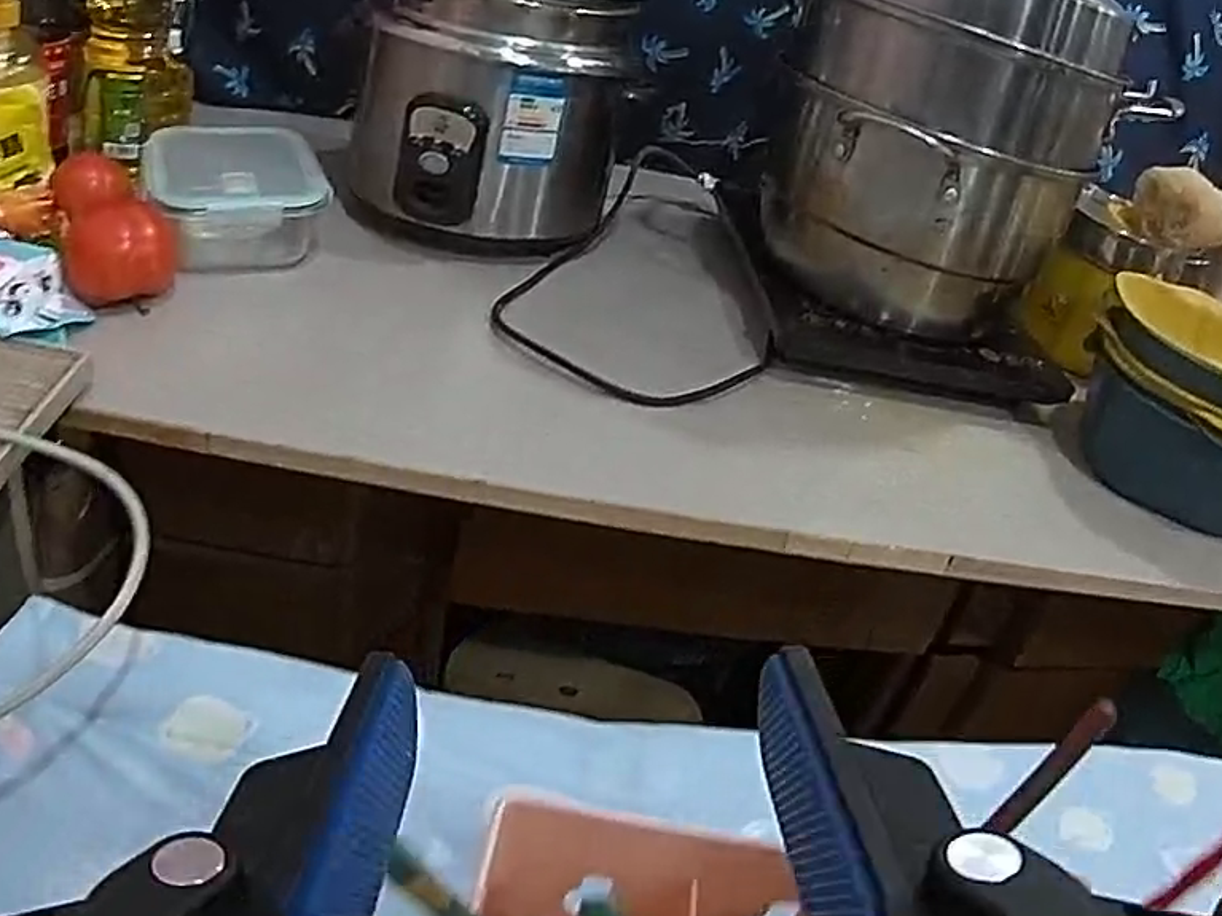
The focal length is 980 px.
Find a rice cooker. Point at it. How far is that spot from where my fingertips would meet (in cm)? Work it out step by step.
Where the fingertips would meet: pixel (581, 671), depth ≈ 13.1 cm
Rice cooker: pixel (496, 117), depth ≈ 75.8 cm
Forward = object depth - fingertip depth = 75.8 - 13.1 = 62.7 cm
Right of the fingertips ≈ -6.9 cm
Down from the fingertips ≈ -27.4 cm
Straight-line distance = √(forward² + right² + down²) = √(62.7² + (-6.9)² + (-27.4)²) = 68.8 cm
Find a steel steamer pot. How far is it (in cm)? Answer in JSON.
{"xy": [942, 133], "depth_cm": 67.5}
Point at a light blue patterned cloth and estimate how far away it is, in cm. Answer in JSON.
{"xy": [105, 770], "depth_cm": 38.0}
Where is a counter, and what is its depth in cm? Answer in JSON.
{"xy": [743, 467], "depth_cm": 64.2}
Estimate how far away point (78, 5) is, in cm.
77.6
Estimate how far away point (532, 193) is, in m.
0.810
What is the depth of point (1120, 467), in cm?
71.2
